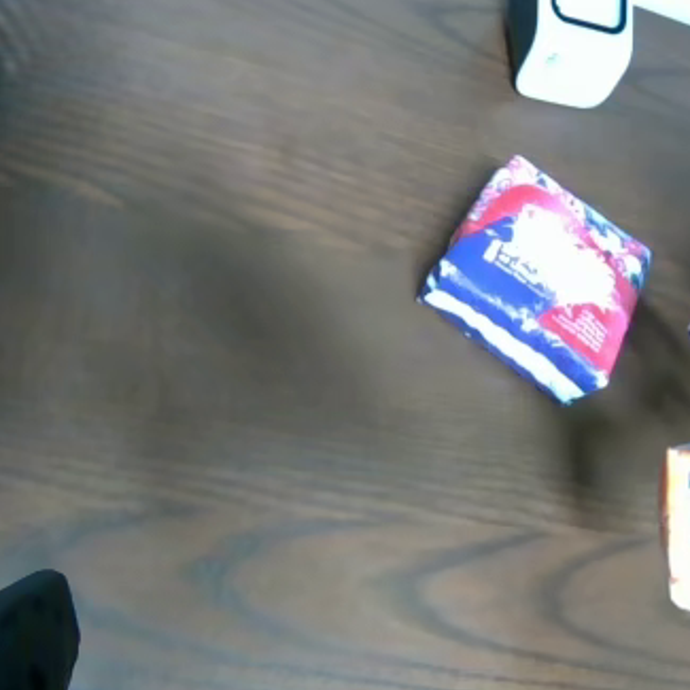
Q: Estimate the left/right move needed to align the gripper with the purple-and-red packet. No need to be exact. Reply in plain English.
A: From here, 91 mm right.
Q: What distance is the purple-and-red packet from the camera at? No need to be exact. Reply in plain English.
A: About 464 mm.
